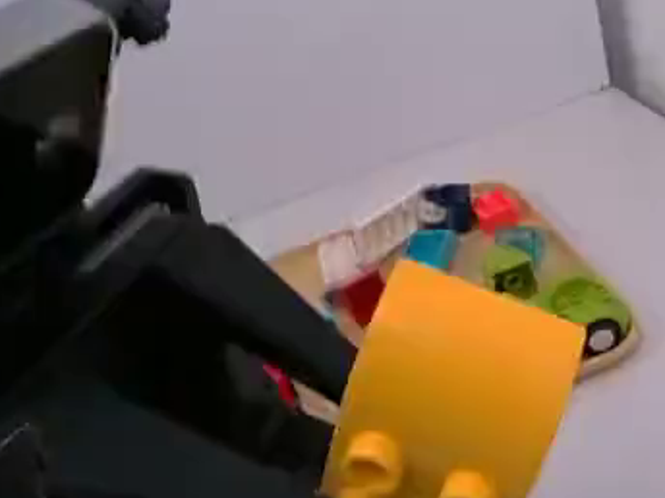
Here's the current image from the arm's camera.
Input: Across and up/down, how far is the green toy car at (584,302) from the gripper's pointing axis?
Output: Right 4.5in and down 8.5in
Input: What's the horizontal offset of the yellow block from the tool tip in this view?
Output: Right 0.3in
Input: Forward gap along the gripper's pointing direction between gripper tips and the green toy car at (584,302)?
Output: 13.3in
